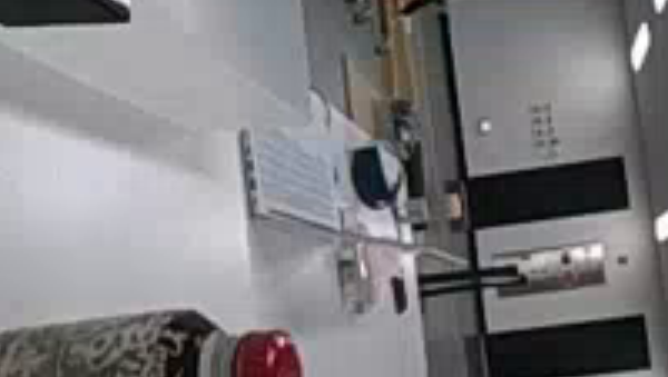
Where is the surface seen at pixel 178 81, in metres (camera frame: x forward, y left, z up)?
(0.469, 0.089, 0.062)

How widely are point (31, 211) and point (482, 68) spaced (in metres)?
9.035

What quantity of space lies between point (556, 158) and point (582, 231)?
996 mm

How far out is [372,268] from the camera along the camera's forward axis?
138.2 centimetres

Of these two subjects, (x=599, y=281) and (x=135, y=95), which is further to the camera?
(x=599, y=281)

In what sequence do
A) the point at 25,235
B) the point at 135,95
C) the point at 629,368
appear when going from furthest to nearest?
the point at 629,368 > the point at 135,95 > the point at 25,235

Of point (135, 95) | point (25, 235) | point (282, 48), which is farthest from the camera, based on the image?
point (282, 48)

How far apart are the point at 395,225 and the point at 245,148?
896mm

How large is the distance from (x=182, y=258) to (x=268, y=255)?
476 millimetres

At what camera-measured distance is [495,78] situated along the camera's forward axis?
9038mm

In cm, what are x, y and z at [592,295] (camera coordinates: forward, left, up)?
(883.6, -330.9, -135.2)

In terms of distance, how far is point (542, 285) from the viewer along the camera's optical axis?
29.498 feet

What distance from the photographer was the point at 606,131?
28.636 ft

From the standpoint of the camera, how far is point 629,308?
8719 millimetres

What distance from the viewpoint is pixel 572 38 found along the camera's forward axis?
880.1 cm

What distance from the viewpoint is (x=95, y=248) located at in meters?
0.443

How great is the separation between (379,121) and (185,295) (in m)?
4.713

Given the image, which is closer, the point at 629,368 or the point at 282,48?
the point at 282,48

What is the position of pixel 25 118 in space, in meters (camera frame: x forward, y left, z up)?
(0.408, 0.152, 0.034)

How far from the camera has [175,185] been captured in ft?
1.782

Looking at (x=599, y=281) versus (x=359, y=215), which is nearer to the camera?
(x=359, y=215)

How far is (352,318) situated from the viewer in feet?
4.354
